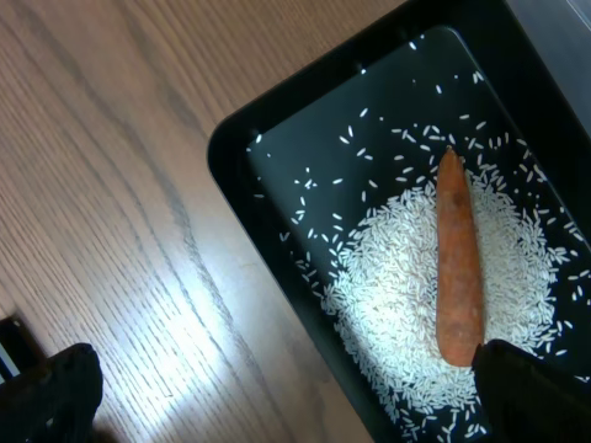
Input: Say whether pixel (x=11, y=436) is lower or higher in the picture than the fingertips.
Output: In the picture, pixel (x=11, y=436) appears lower than the fingertips.
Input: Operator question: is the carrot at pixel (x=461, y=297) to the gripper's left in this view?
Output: nope
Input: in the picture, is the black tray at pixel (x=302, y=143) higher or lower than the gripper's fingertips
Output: In the picture, the black tray at pixel (x=302, y=143) appears higher than the gripper's fingertips.
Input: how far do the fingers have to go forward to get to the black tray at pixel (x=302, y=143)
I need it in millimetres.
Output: Estimated 186mm.
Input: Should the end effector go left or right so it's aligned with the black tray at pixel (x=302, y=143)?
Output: Right!
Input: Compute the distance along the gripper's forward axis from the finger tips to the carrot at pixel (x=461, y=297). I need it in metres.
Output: Still 0.119m.
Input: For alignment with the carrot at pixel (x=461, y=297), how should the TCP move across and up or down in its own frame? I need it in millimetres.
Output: Move the gripper 103mm right and 69mm down.
